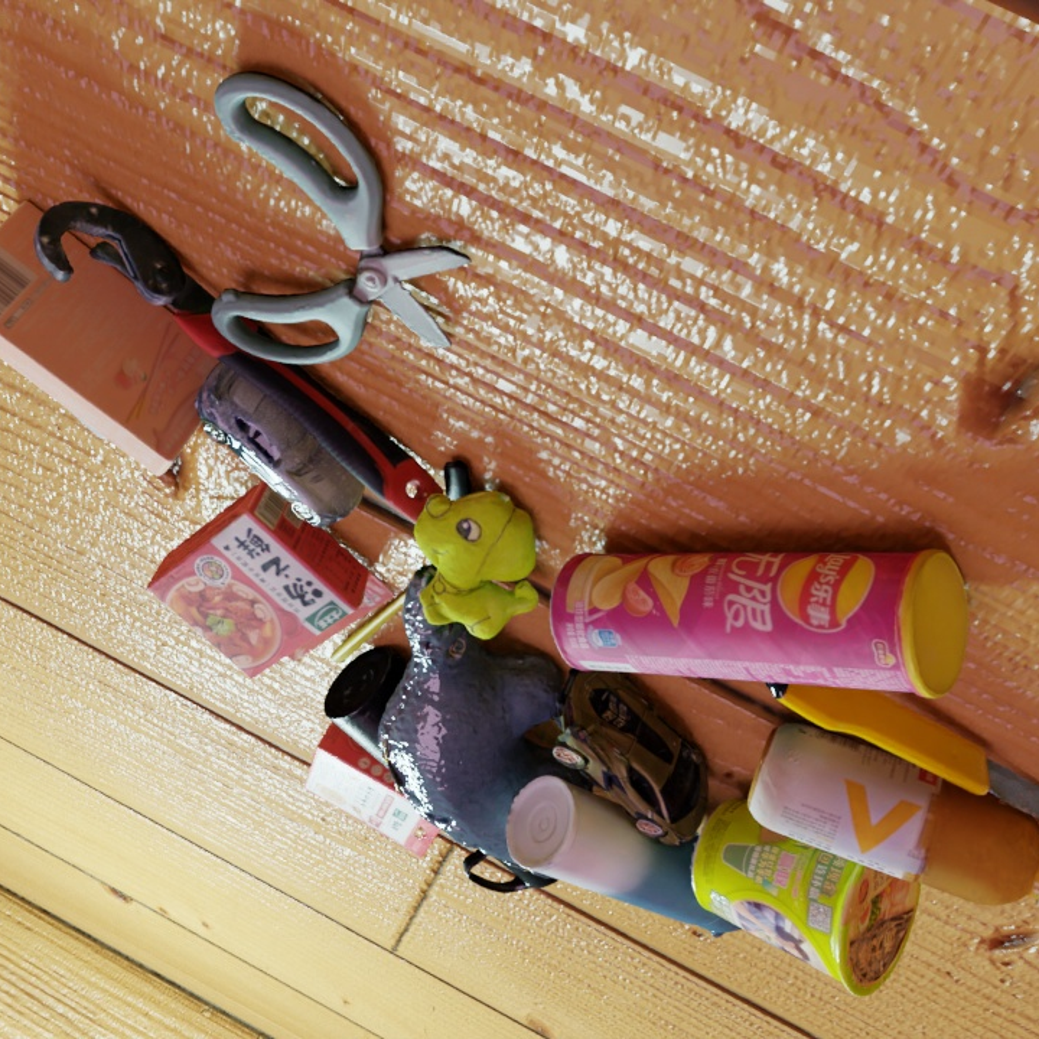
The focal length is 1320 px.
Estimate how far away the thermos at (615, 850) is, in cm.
93.3
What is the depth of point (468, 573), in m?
0.774
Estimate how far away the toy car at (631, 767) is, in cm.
87.6
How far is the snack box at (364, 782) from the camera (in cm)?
116.6
